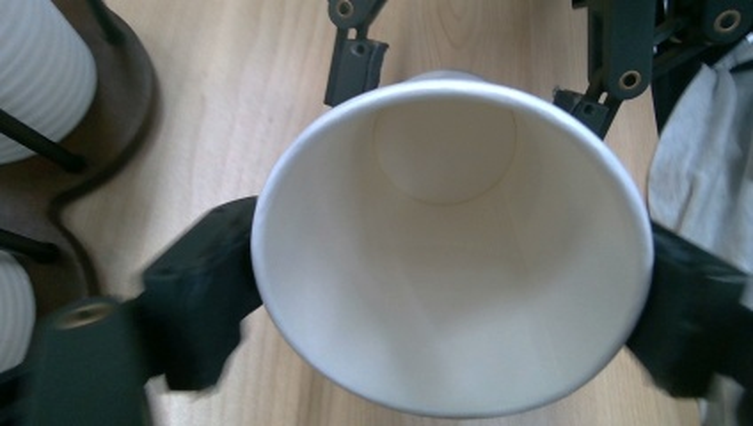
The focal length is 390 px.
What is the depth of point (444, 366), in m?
0.088
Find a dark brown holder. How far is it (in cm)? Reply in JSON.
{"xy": [39, 189], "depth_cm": 15.4}
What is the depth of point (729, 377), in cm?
6.2
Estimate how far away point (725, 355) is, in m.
0.064
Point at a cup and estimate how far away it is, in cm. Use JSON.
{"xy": [453, 252], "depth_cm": 11.9}
